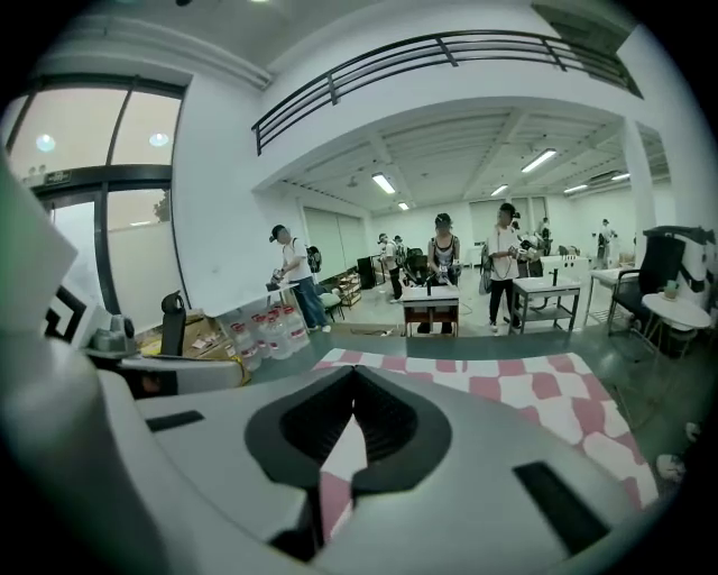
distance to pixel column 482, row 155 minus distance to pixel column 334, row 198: -2.06 meters.
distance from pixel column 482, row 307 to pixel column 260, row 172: 4.40 meters.
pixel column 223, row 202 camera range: 1.94 meters.
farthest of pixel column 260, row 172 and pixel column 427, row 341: Pixel column 260, row 172.
